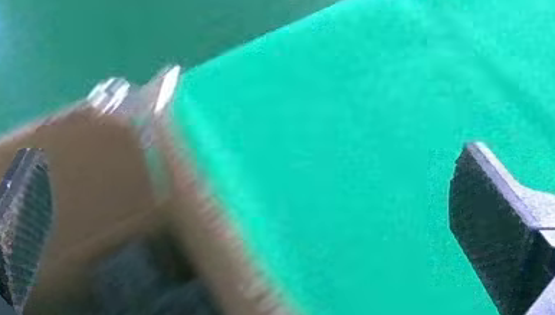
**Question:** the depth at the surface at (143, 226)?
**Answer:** 401 mm

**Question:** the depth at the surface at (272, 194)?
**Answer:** 482 mm

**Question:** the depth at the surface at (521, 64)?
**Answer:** 545 mm

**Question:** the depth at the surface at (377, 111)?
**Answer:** 517 mm

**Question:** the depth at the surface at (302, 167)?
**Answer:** 493 mm

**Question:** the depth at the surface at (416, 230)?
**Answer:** 483 mm

